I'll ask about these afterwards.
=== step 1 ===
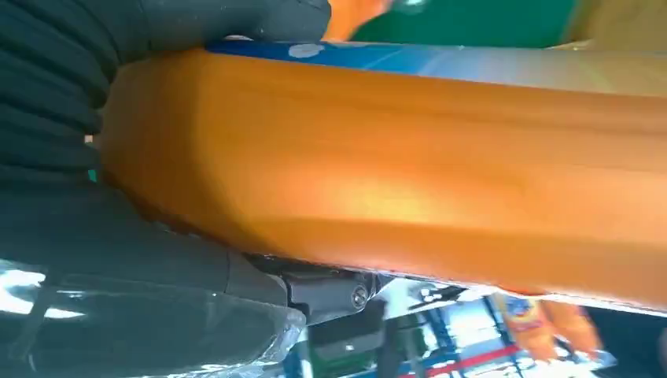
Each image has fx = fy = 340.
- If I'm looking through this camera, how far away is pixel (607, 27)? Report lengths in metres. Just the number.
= 0.392
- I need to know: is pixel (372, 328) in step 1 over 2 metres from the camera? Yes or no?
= No.
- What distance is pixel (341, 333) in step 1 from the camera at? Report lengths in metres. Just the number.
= 0.839
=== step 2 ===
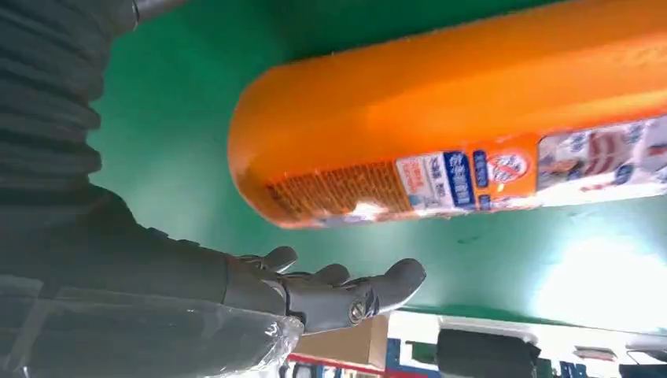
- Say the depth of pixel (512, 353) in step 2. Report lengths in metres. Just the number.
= 0.748
